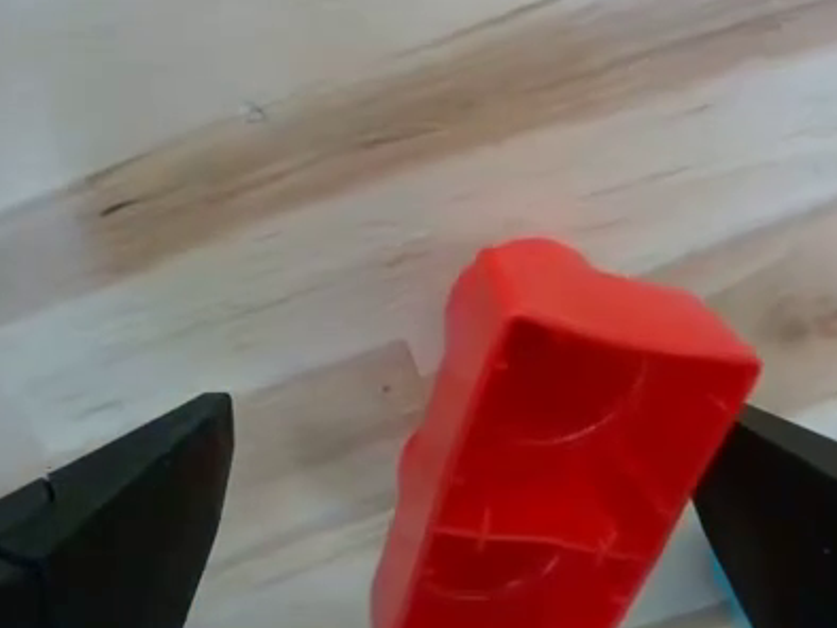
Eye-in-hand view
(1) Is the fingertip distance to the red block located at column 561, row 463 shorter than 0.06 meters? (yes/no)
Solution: yes
